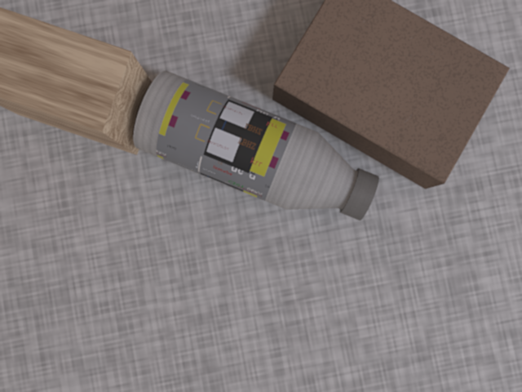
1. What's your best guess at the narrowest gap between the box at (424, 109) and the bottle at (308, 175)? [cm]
1.0
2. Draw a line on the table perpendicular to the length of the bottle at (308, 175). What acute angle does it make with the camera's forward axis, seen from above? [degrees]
22
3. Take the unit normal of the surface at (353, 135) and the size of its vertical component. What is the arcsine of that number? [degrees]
1
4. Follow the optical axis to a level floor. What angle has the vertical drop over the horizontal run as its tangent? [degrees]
86
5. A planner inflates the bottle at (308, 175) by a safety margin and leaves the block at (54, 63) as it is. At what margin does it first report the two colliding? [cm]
0.5
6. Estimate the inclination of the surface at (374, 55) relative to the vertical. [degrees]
90
